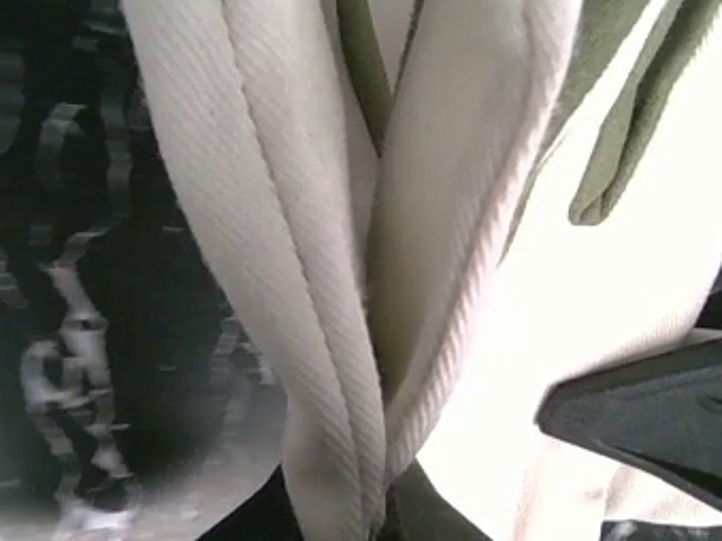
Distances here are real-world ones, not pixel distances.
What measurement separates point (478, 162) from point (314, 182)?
0.057ft

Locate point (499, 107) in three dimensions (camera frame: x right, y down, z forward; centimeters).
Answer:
(1.4, -1.6, 8.6)

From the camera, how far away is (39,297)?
269mm

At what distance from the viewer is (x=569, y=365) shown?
0.642 ft

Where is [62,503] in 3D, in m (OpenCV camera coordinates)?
(-0.102, 0.080, 0.279)

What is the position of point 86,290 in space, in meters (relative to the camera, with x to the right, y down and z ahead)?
(-0.091, 0.007, 0.277)

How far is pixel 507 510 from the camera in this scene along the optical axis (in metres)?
0.213

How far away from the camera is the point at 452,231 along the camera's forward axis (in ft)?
0.303

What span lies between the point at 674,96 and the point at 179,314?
0.188 m

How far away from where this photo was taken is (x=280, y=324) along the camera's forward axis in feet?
0.280

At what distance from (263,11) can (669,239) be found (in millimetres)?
131

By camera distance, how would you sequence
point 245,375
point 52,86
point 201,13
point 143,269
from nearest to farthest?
1. point 201,13
2. point 52,86
3. point 143,269
4. point 245,375

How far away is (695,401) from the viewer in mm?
185

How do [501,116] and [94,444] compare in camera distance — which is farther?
[94,444]

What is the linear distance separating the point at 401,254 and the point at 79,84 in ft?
0.660

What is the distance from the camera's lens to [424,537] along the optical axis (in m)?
0.089

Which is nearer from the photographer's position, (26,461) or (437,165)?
(437,165)

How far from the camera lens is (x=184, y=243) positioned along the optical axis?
11.57 inches

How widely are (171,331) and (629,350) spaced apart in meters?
0.163

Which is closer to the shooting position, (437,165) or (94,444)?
(437,165)

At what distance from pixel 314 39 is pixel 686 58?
9.9 cm

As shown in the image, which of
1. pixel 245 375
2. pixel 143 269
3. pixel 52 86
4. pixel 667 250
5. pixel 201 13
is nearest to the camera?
pixel 201 13

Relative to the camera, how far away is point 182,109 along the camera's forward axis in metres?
0.079
